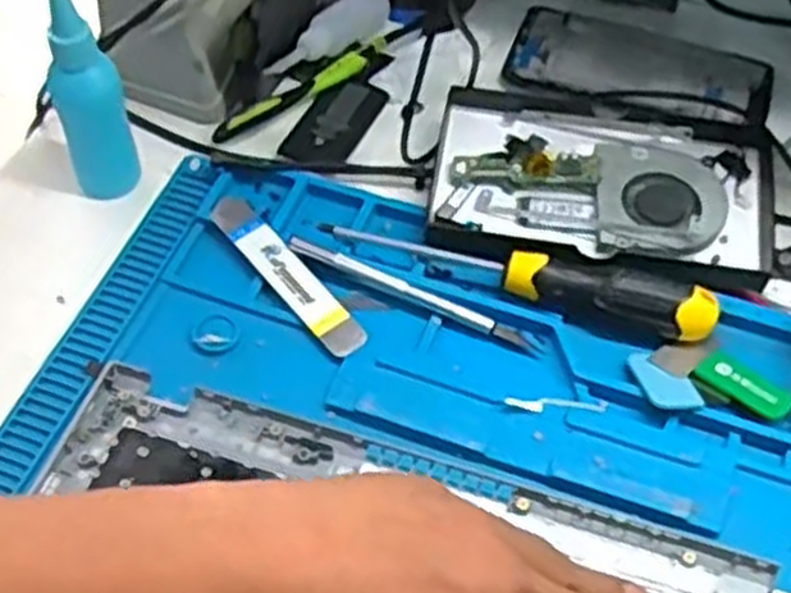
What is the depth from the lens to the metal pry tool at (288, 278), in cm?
50.0
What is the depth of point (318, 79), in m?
0.568
